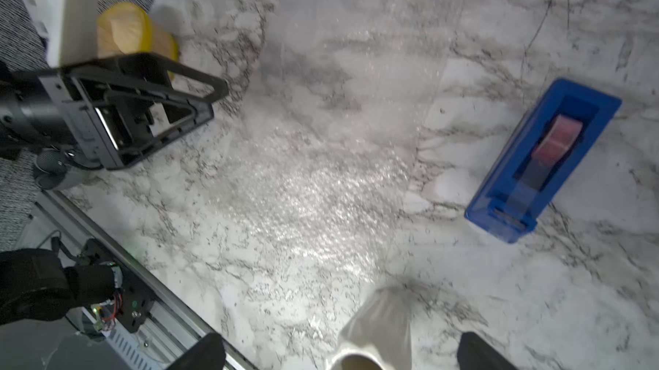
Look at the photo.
Where should a text box go to avoid covering the blue tape dispenser at (x=557, y=132), left or right?
[A] right
[B] left
Answer: B
To approach the blue tape dispenser at (x=557, y=132) from its side facing toward the gripper, should you come in from the right or left, in the camera's view?
[A] right
[B] left
Answer: B
Reading the photo as a north-up map, which of the small white ribbed ceramic vase at (x=371, y=353) or the blue tape dispenser at (x=557, y=132) would you reach first when walking in from its southern edge?
[A] the small white ribbed ceramic vase
[B] the blue tape dispenser
Answer: A
In a top-to-bottom list of what's in the photo, would the blue tape dispenser at (x=557, y=132) be placed after the small white ribbed ceramic vase at (x=371, y=353)?
[A] yes
[B] no
Answer: B
